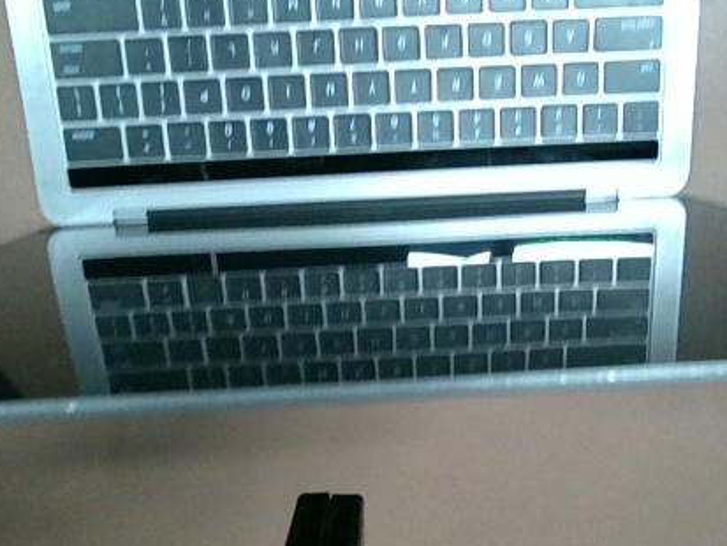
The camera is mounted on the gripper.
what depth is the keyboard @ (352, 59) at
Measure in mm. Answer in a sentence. The keyboard @ (352, 59) lies at roughly 302 mm from the camera.
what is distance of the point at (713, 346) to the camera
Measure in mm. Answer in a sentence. Measured from the camera, the point at (713, 346) is 182 mm away.
